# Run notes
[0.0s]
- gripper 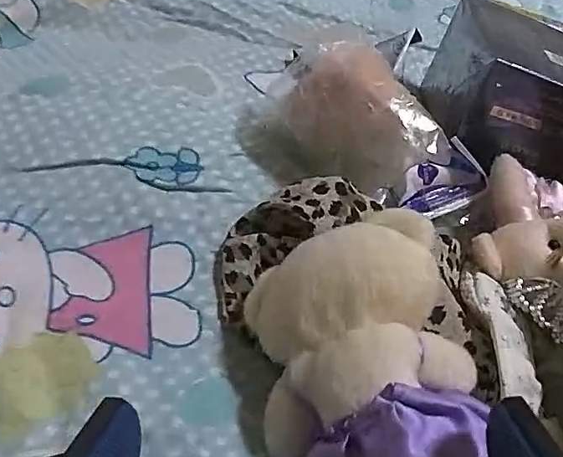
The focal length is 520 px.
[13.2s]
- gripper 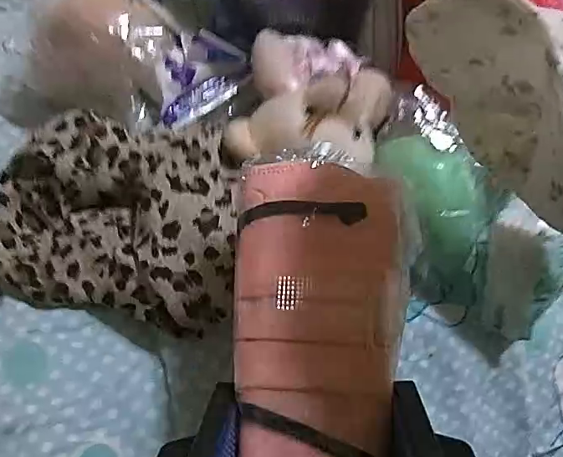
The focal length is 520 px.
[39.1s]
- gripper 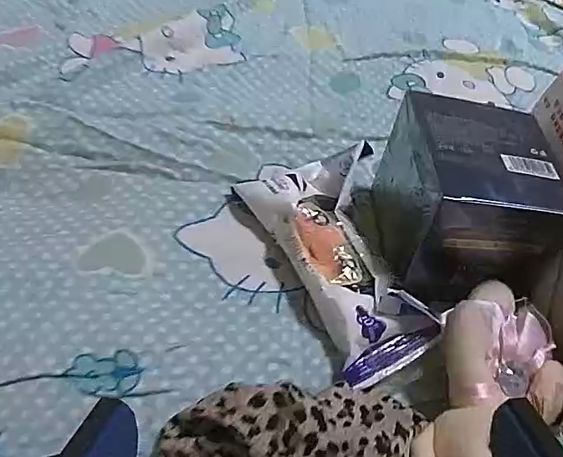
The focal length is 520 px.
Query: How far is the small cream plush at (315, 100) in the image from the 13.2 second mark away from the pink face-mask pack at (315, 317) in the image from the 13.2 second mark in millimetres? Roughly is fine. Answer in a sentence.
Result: distance from the small cream plush at (315, 100) in the image from the 13.2 second mark to the pink face-mask pack at (315, 317) in the image from the 13.2 second mark is roughly 93 millimeters
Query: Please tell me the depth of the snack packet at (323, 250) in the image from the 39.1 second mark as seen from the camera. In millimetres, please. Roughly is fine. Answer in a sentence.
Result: Measured from the camera, the snack packet at (323, 250) in the image from the 39.1 second mark is 217 millimeters away.
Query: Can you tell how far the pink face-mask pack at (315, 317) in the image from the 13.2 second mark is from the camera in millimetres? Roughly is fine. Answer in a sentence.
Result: Relative to the camera, the pink face-mask pack at (315, 317) in the image from the 13.2 second mark sits at a depth of 112 millimeters.
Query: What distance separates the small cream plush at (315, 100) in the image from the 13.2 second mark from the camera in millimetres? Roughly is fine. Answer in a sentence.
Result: The camera's distance to the small cream plush at (315, 100) in the image from the 13.2 second mark comes out to 178 millimeters.
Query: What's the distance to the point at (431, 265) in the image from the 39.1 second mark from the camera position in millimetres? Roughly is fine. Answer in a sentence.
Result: From the lens, the point at (431, 265) in the image from the 39.1 second mark is about 220 millimeters away.
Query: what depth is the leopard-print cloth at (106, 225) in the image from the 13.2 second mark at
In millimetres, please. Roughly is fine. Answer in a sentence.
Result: The distance from the camera to the leopard-print cloth at (106, 225) in the image from the 13.2 second mark is 171 millimeters.
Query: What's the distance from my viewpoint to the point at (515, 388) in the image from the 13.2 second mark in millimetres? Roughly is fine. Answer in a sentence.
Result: The depth of the point at (515, 388) in the image from the 13.2 second mark is 196 millimeters.
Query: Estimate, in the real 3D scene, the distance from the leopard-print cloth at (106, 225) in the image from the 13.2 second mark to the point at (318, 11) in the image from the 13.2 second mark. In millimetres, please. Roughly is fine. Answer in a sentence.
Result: The 3D distance between the leopard-print cloth at (106, 225) in the image from the 13.2 second mark and the point at (318, 11) in the image from the 13.2 second mark comes to 143 millimeters.
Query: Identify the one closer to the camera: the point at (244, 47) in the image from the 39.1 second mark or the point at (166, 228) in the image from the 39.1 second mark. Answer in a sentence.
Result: Between the point at (244, 47) in the image from the 39.1 second mark and the point at (166, 228) in the image from the 39.1 second mark, the lens is nearest to the point at (166, 228) in the image from the 39.1 second mark.
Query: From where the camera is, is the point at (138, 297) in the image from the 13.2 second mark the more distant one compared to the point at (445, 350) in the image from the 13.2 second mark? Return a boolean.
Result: False
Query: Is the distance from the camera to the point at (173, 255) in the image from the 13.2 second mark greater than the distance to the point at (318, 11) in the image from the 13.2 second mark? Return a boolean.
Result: False
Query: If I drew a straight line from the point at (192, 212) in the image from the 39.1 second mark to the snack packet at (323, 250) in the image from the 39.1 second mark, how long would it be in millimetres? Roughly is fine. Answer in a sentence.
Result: Between the point at (192, 212) in the image from the 39.1 second mark and the snack packet at (323, 250) in the image from the 39.1 second mark, the distance is 65 millimeters.
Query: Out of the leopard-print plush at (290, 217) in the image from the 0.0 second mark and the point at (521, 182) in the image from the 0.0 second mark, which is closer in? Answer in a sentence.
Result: Between the point at (521, 182) in the image from the 0.0 second mark and the leopard-print plush at (290, 217) in the image from the 0.0 second mark, the nearer to the camera turns out to be the leopard-print plush at (290, 217) in the image from the 0.0 second mark.
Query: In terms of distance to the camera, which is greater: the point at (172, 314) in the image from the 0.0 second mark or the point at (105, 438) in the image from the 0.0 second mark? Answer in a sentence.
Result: Between the point at (172, 314) in the image from the 0.0 second mark and the point at (105, 438) in the image from the 0.0 second mark, the greater distance from the camera belongs to the point at (172, 314) in the image from the 0.0 second mark.
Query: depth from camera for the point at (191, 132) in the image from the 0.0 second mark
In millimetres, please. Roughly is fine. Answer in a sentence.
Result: The estimated depth of the point at (191, 132) in the image from the 0.0 second mark from the camera is 207 millimeters.
